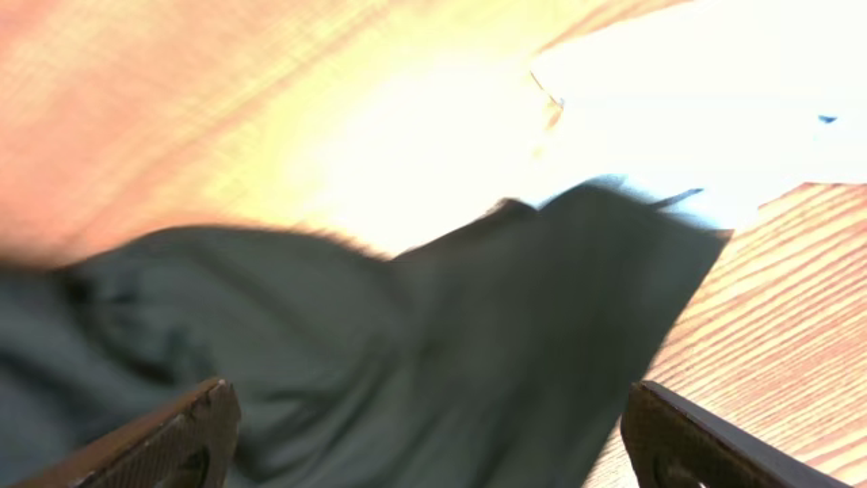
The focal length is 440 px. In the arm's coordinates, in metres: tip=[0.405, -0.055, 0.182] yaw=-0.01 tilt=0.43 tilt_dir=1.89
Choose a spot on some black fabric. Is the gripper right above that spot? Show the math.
Black fabric: pixel (431, 368)
Spot straight below the gripper: (475, 290)
Gap right in the picture: about -0.028 m
Gap up in the picture: about -0.052 m
Picture right, in the arm's axes = (cos(yaw), sin(yaw)) = (cos(-0.01), sin(-0.01)) = (1.000, -0.010)
Picture up, in the arm's axes = (-sin(yaw), cos(yaw)) = (0.010, 1.000)
Move = gap right * picture right + gap up * picture up = -0.028 * (1.000, -0.010) + (-0.052) * (0.010, 1.000) = (-0.029, -0.052) m
Target = tip + move = (0.405, -0.055) + (-0.029, -0.052) = (0.376, -0.107) m
Distance to move = sqrt((-0.029)^2 + (-0.052)^2) = 0.060 m
Lined up (within 0.02 m)? 0.060 >= 0.02, so no
